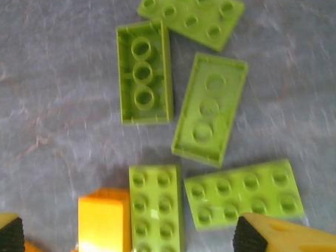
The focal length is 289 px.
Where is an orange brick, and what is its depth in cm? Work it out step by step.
Location: (104, 227)
Edges: (78, 228), (130, 229)
Size in pixels = sqrt((130 - 78)**2 + (229 - 228)**2) = 52 px
Real size ~ 3.4 cm
Distance from the camera = focal length * real size / size in pixels = 289 * 3.4 / 52 = 18.9 cm
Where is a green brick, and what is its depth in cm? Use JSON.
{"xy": [156, 214], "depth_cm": 18.3}
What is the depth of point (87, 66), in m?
0.223
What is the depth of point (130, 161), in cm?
21.0
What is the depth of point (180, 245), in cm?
17.9
